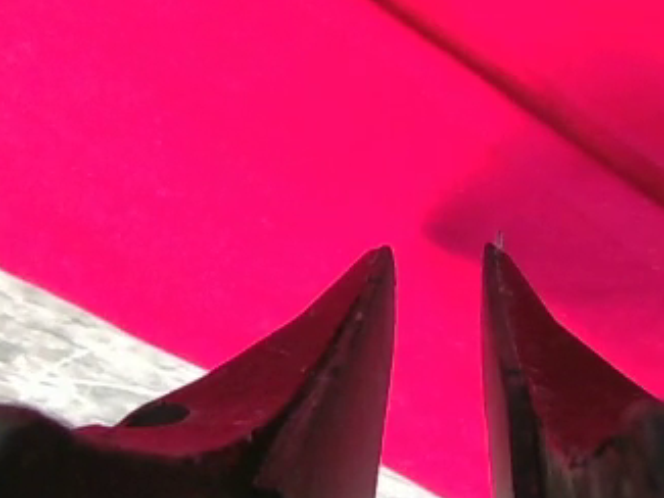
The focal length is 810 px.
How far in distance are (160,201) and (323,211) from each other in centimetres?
3.6

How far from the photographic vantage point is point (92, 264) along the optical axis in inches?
7.70

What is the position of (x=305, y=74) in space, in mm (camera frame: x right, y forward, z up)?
(-5, 146, 32)

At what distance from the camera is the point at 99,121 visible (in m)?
0.167

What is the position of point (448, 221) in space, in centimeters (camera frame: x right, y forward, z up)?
(2.3, 16.0, 0.6)

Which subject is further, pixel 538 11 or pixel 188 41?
pixel 188 41

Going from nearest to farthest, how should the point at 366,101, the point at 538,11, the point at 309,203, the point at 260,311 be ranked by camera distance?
the point at 538,11 → the point at 366,101 → the point at 309,203 → the point at 260,311

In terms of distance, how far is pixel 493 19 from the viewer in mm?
129

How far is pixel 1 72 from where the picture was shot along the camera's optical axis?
0.542 feet

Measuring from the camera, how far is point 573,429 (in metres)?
0.070

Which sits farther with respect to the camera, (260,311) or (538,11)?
(260,311)

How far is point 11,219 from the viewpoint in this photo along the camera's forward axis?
193 millimetres

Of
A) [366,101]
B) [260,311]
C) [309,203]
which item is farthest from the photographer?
[260,311]

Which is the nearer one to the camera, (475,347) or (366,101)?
(366,101)

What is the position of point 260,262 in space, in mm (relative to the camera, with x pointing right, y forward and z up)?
(-15, 181, -3)

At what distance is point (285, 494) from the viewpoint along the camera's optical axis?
0.245 ft

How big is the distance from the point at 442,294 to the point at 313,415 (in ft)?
0.296

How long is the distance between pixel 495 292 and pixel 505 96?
1.44 inches

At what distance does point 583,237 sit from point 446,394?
58 mm

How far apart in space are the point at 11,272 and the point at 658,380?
0.151 metres

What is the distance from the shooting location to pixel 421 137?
0.486 feet

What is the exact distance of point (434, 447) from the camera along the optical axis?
0.673 feet

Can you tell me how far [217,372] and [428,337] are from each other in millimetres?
94
